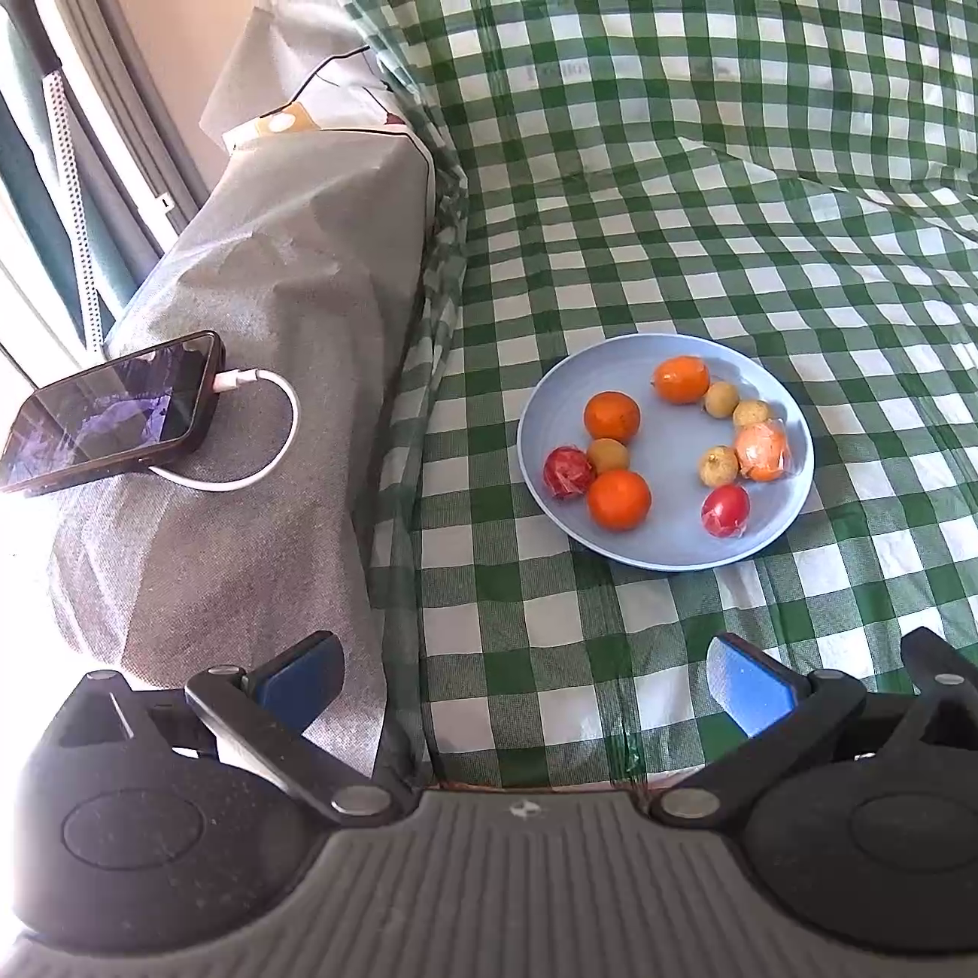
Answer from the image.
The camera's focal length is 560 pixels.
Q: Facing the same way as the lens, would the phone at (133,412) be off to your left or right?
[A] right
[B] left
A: B
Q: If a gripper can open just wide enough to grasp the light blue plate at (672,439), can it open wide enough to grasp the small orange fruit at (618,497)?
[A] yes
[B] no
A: A
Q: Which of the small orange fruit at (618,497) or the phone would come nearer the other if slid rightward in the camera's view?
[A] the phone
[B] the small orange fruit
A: A
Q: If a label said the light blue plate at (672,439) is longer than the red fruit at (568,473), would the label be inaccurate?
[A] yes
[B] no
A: B
